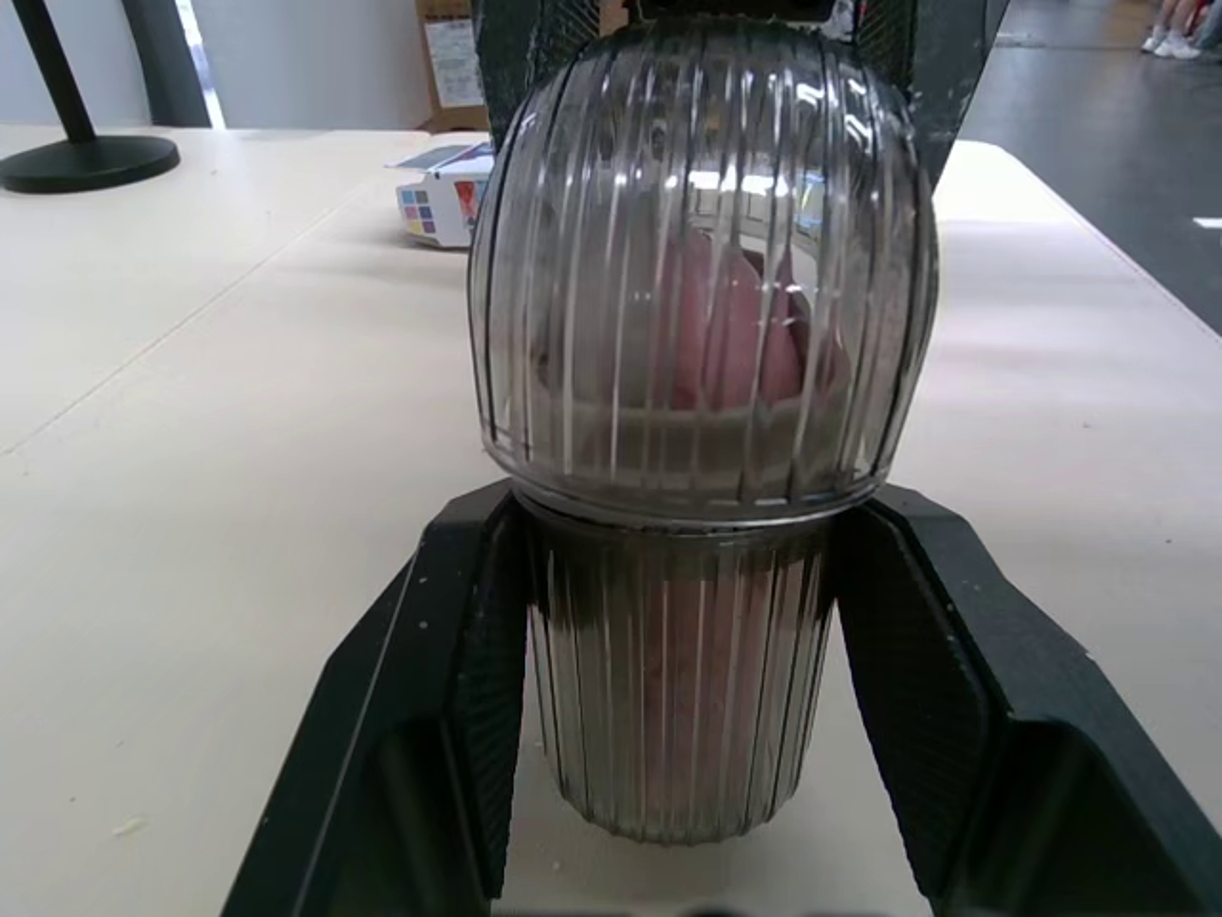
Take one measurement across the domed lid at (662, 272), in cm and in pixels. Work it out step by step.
Actual size: about 4.7 cm
Opposite edges: (470, 272), (934, 272)
Apparent size = 934 - 470 = 464 px
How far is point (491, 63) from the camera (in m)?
0.086
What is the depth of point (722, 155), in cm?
6.9
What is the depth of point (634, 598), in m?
0.082
